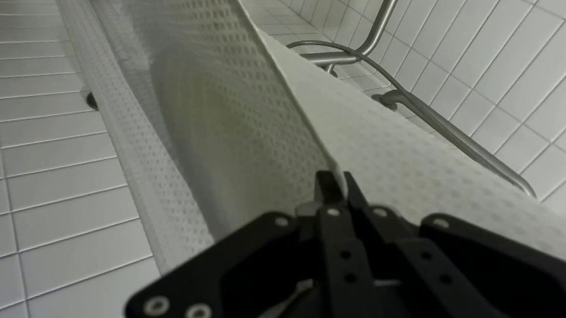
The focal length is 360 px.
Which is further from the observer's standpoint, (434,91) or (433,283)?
(434,91)

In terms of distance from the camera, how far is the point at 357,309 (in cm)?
7.5

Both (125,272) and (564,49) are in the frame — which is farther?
(564,49)

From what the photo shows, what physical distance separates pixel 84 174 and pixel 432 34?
0.974 m

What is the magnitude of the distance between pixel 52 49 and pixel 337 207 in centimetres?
98.6

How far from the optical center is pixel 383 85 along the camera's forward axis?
118.2 cm

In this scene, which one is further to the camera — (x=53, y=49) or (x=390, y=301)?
(x=53, y=49)

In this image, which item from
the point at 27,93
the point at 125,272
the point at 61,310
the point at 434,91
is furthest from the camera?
the point at 434,91

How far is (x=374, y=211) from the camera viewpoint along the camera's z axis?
12.8 cm

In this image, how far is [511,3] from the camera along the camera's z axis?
2.922 feet

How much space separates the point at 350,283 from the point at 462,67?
1.081 metres

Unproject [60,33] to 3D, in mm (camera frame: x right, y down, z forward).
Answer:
(-583, -330, 930)

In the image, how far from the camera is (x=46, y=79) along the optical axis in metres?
0.783

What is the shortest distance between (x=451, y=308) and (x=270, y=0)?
5.288 feet

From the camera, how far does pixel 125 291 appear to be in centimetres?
49.7

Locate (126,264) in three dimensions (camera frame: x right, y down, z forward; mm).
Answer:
(-231, 155, 526)

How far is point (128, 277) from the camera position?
1.686ft

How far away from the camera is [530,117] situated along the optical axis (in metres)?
0.908

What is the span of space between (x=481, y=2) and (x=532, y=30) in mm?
145

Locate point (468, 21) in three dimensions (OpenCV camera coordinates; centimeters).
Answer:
(49.1, -36.4, 97.6)

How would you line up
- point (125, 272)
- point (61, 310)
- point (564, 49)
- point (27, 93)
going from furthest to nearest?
point (564, 49) → point (27, 93) → point (125, 272) → point (61, 310)

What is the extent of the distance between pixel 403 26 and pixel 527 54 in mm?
361

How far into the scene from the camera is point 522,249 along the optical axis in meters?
0.109
